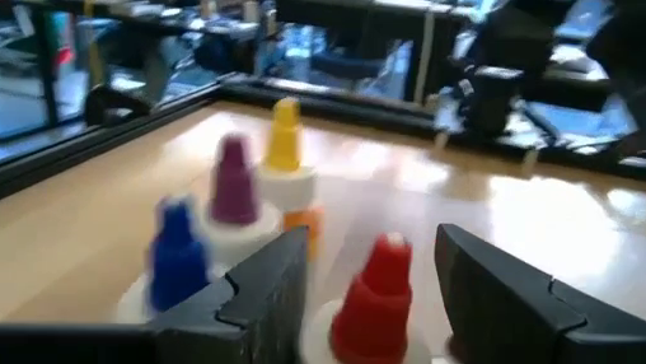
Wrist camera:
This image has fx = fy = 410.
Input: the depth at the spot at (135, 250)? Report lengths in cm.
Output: Approx. 25.8 centimetres.
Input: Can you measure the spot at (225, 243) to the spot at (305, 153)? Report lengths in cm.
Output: Approx. 32.9 centimetres.
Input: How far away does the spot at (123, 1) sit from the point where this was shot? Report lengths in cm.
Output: Approx. 193.1 centimetres.
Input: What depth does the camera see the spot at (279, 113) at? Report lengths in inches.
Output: Approx. 5.9 inches.
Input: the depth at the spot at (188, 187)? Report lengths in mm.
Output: Approx. 340 millimetres.
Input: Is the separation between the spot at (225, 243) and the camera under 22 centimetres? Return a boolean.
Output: True
